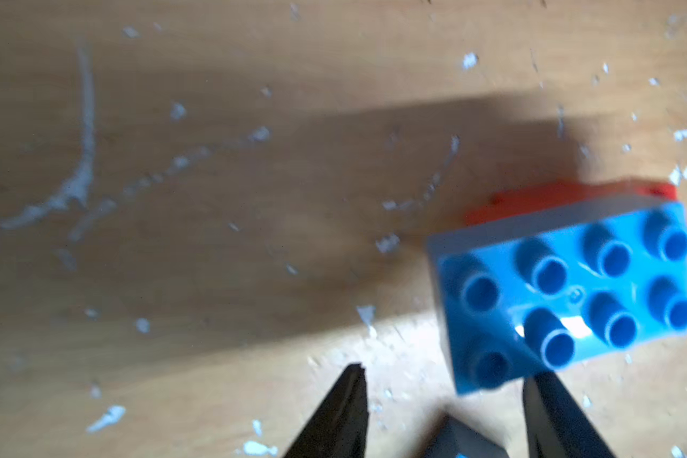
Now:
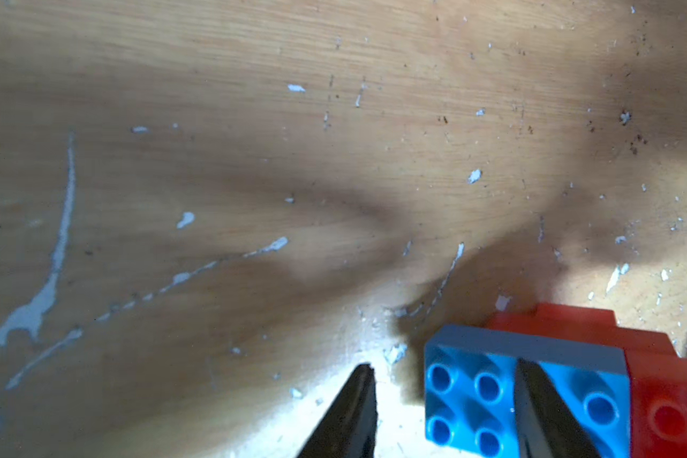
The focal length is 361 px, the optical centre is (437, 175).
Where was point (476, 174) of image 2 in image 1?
[470, 59]
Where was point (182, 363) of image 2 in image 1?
[192, 233]
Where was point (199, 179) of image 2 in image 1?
[184, 75]
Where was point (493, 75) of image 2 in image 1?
out of view
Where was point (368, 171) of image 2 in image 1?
[343, 61]
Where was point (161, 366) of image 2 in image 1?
[177, 234]
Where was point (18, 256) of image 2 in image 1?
[62, 140]
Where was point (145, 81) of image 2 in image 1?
out of view
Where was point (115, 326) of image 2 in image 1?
[137, 199]
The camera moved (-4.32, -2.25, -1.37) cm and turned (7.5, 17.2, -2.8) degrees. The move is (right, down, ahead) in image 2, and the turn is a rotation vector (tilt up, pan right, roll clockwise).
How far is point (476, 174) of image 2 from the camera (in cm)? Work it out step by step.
In image 1: (470, 59)
Lens distortion: small, but non-square pixels can throw off triangulation
Depth by eye ≈ 15.0 cm
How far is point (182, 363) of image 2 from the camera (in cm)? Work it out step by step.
In image 1: (192, 233)
Lens distortion: small, but non-square pixels can throw off triangulation
Depth by eye ≈ 10.2 cm
